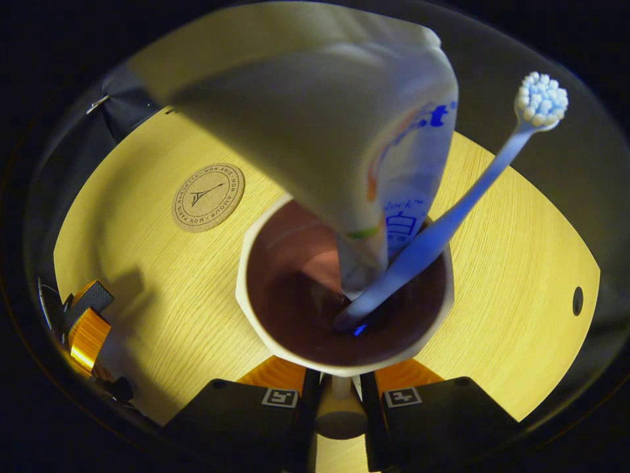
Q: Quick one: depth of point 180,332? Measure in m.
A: About 0.147 m from the camera.
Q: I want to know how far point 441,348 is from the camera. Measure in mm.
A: About 122 mm from the camera.
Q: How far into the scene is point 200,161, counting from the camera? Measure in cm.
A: Its depth is about 22.8 cm.
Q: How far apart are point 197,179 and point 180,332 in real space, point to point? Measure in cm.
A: 18.7 cm or so.
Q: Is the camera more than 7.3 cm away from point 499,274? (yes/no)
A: yes
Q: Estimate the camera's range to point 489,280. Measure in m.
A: Roughly 0.138 m from the viewpoint.
